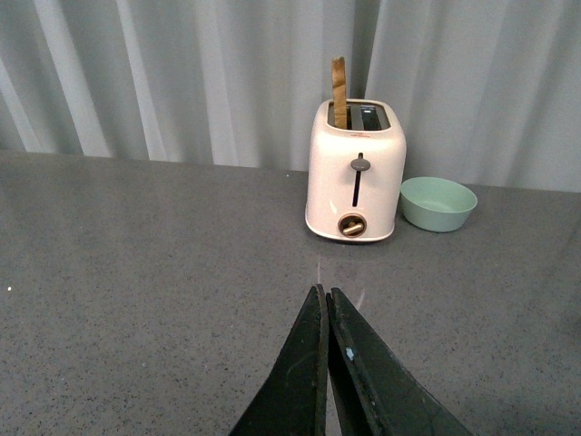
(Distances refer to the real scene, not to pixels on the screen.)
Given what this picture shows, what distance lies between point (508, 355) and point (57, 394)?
17.54 inches

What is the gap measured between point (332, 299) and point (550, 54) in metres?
0.704

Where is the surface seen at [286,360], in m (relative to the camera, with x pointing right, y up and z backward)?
(-0.001, -0.026, -0.070)

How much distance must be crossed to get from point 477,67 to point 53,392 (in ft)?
2.379

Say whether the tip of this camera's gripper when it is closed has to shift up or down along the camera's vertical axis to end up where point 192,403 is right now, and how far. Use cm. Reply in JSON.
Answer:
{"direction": "down", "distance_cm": 14.3}

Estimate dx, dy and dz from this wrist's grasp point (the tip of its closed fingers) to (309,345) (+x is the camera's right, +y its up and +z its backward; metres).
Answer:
(-0.005, -0.004, 0.028)

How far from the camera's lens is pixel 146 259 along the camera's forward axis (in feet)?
1.670

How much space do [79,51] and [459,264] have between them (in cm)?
77.6

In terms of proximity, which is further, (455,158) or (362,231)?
(455,158)

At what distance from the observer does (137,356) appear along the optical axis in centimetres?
37.0

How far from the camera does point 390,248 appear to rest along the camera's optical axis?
0.532m

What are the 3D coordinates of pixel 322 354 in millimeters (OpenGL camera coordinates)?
(6, -26, -72)

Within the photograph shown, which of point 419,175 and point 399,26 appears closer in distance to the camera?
point 399,26

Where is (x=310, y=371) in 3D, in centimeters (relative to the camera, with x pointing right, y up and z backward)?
(0.4, -2.7, -6.7)

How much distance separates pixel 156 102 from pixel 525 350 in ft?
2.374

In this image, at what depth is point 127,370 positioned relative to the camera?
14.03 inches

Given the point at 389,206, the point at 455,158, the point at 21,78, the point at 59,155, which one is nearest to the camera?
the point at 389,206

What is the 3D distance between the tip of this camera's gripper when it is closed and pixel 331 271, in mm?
392

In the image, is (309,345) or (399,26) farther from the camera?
(399,26)

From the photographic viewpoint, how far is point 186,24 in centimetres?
65.2

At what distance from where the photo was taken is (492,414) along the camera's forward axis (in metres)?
0.321

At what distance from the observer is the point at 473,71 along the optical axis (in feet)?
1.969

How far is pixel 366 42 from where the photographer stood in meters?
0.634

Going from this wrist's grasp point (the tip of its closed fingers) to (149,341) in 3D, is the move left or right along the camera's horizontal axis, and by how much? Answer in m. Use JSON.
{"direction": "left", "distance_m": 0.160}

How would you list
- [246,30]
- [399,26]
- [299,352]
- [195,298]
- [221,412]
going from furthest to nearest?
1. [246,30]
2. [399,26]
3. [195,298]
4. [221,412]
5. [299,352]

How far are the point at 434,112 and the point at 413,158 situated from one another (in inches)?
3.79

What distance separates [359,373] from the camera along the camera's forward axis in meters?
0.067
